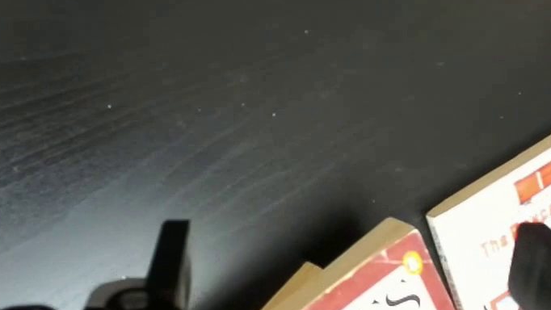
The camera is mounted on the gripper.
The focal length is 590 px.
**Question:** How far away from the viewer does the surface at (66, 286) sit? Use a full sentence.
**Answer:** The surface at (66, 286) appears at a camera distance of 21.9 centimetres.

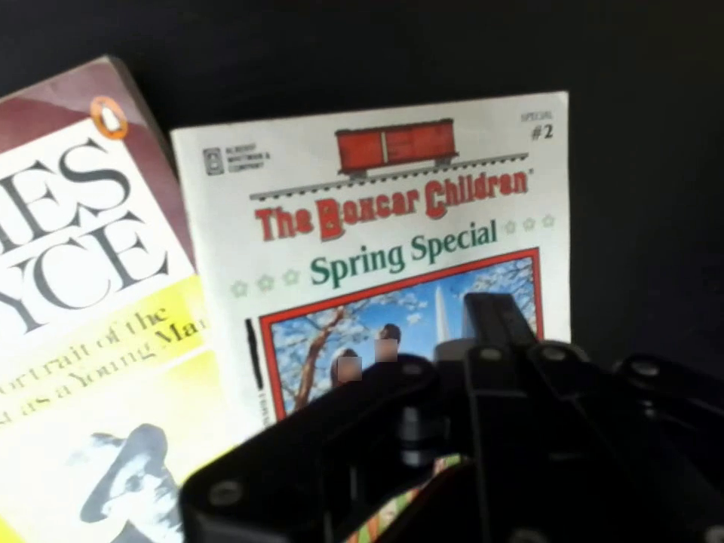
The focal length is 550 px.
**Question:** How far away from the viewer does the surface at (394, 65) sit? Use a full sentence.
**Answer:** The surface at (394, 65) appears at a camera distance of 19.7 centimetres.

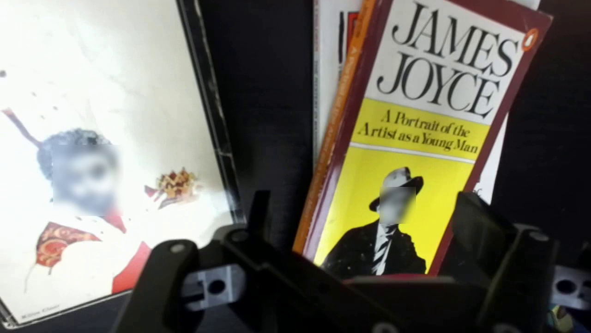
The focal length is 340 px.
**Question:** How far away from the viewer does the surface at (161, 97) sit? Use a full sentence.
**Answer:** The surface at (161, 97) appears at a camera distance of 14.4 centimetres.

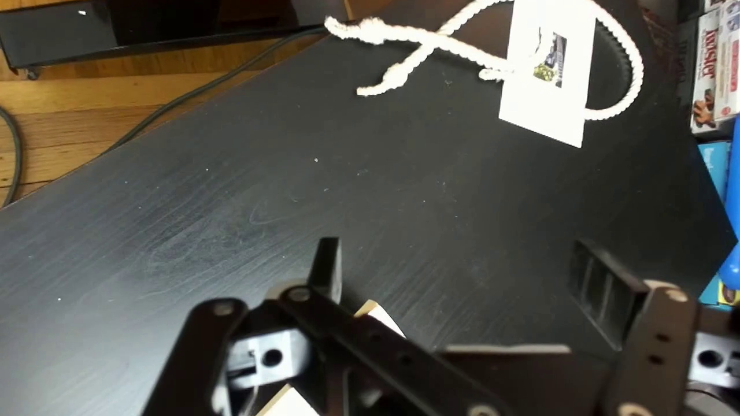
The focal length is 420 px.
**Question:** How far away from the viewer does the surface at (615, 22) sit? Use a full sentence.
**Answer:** The surface at (615, 22) appears at a camera distance of 53.7 centimetres.

